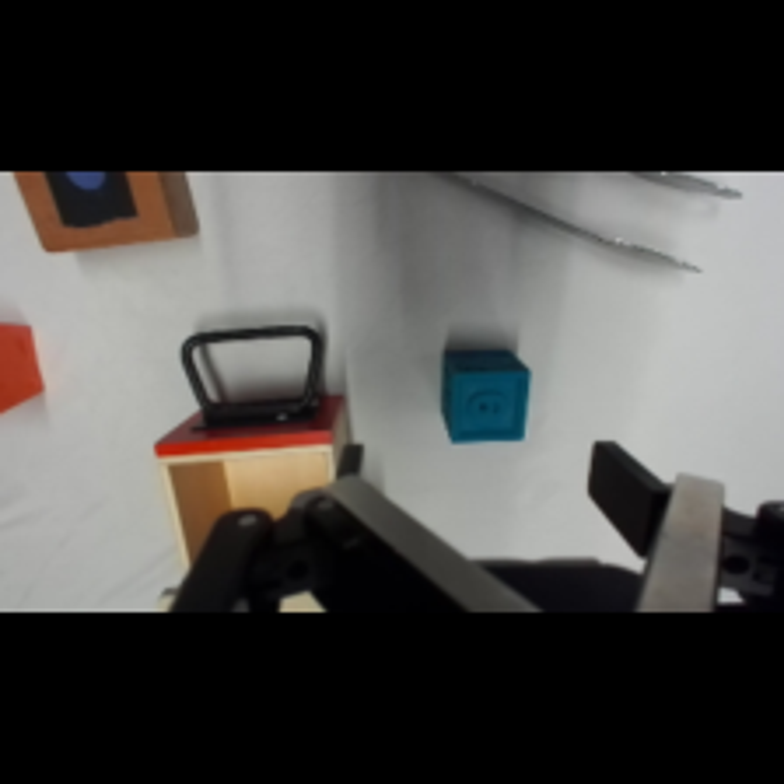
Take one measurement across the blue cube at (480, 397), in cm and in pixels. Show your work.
True size ≈ 5.7 cm
Edges: (446, 397), (526, 397)
Size in pixels = 526 - 446 = 80 px
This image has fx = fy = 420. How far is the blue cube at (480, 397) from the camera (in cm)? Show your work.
Depth = focal length · true size / size in pixels = 420 · 5.7 / 80 = 29.9 cm
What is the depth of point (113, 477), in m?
0.37
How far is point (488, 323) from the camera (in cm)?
33.0
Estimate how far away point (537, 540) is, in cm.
40.4
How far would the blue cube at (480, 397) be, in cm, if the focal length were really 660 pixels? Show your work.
Depth = focal length · true size / size in pixels = 660 · 5.7 / 80 = 47.0 cm
